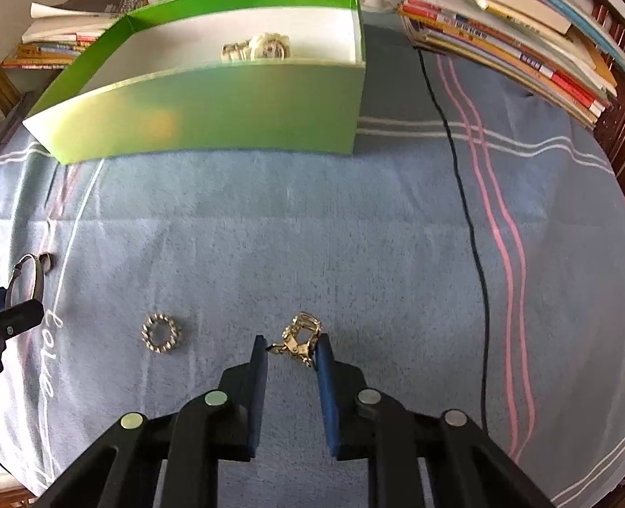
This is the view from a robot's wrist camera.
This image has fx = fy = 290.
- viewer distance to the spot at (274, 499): 10.8 cm
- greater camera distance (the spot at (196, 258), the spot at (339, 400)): the spot at (196, 258)
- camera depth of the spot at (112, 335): 14.1 cm
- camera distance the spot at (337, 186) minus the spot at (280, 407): 4.9 cm
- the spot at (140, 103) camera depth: 14.2 cm
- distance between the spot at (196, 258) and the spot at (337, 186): 9.8 cm
